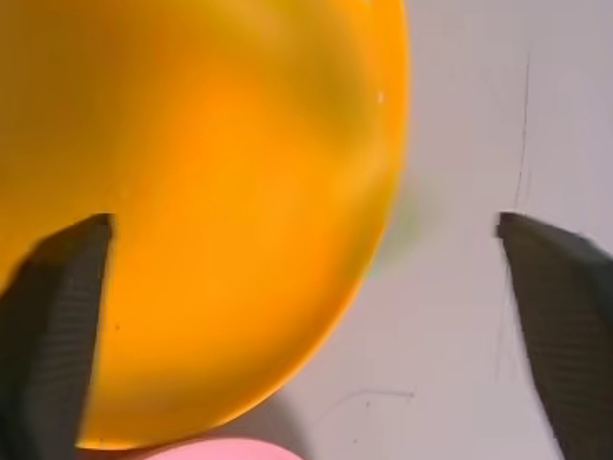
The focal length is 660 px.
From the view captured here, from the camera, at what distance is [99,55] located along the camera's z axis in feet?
0.517

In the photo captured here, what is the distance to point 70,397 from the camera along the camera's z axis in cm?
9.6

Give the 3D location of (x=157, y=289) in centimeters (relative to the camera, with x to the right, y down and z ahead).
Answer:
(-4.1, 1.6, 17.8)

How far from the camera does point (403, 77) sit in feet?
0.766

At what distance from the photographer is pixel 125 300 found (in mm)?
172

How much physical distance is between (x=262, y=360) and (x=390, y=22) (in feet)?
0.396

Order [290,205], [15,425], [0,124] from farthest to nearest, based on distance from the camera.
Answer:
[290,205]
[0,124]
[15,425]

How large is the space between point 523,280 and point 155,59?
0.347 ft

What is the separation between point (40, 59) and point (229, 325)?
9.2cm

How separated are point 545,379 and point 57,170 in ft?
0.379

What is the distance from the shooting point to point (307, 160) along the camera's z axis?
20.9 centimetres

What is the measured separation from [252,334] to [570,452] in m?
0.112

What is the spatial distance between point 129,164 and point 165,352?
53 mm

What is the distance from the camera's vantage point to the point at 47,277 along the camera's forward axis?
0.095 meters

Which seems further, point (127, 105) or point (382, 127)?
point (382, 127)

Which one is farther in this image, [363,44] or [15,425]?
[363,44]

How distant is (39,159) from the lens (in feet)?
0.498

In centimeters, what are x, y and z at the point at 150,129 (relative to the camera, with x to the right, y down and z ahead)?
(-4.1, -2.7, 17.1)

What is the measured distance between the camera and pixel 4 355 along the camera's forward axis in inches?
3.19

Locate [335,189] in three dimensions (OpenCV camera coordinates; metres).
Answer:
(0.009, -0.014, 0.219)

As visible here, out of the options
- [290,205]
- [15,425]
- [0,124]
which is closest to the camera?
[15,425]

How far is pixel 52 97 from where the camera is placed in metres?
0.152
